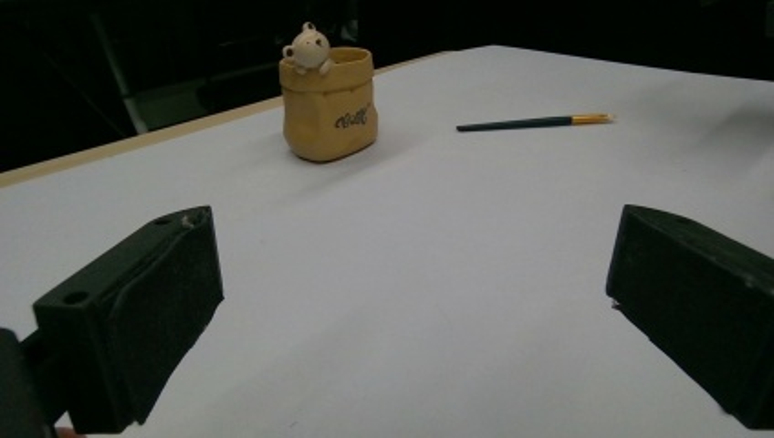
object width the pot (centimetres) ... 7.6
